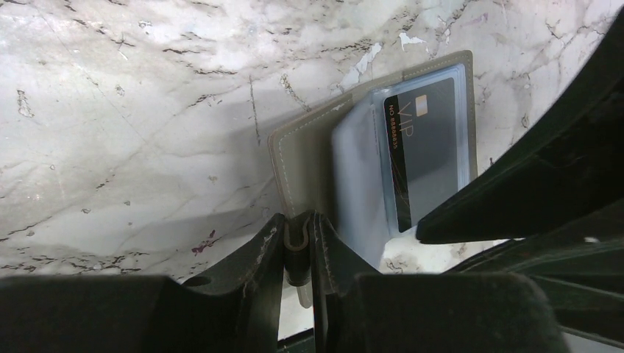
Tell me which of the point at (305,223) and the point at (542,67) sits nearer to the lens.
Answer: point at (305,223)
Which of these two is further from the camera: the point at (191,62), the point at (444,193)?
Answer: point at (444,193)
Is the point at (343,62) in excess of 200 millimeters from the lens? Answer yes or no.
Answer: no
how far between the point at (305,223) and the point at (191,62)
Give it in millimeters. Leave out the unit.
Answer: 82
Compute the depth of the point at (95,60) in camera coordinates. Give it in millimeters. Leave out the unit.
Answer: 115
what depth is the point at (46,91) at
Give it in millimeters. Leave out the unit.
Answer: 111
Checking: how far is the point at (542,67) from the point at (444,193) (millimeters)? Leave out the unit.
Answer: 144
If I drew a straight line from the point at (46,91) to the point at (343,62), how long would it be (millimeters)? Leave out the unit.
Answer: 125
